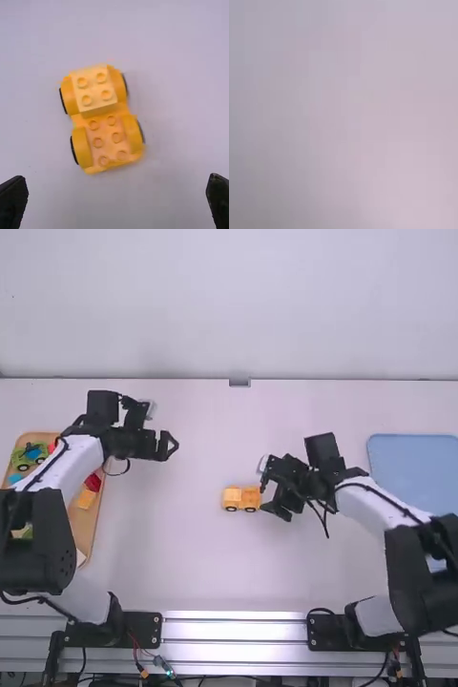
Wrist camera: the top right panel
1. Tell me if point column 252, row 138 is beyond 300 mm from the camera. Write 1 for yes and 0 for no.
0
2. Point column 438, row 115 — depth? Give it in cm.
23.4 cm
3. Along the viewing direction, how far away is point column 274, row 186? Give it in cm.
20.5 cm
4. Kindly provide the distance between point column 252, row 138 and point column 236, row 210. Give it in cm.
4.4 cm
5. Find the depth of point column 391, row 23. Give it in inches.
9.7 in
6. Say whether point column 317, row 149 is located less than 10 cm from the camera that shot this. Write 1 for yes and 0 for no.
0
